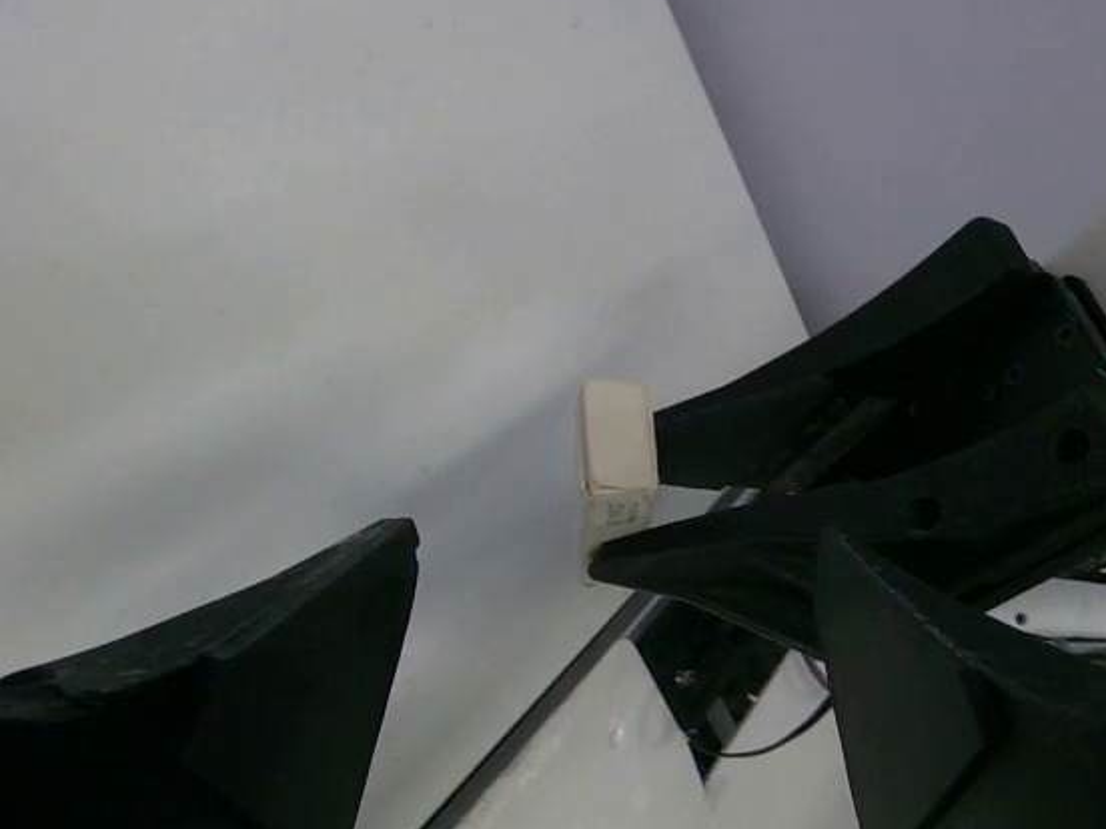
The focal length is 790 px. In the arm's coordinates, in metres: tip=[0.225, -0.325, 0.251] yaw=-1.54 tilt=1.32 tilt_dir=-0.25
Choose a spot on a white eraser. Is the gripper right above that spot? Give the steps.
White eraser: at (616, 409)
Where the gripper would land: (176, 623)
Gap right in the picture ≈ 0.021 m
Gap up in the picture ≈ 0.039 m
Picture right, in the arm's axes = (cos(yaw), sin(yaw)) = (cos(-1.54), sin(-1.54)) = (0.031, -1.000)
Picture up, in the arm's axes = (-sin(yaw), cos(yaw)) = (1.000, 0.031)
Move = gap right × picture right + gap up × picture up = 0.021 × (0.031, -1.000) + 0.039 × (1.000, 0.031) = (0.040, -0.020) m
New position = tip + move = (0.225, -0.325) + (0.040, -0.020) = (0.265, -0.345) m
Length of the move = √(0.040² + (-0.020)²) = 0.045 m
Lined up (within 0.02 m)? 0.045 ≥ 0.02, so no
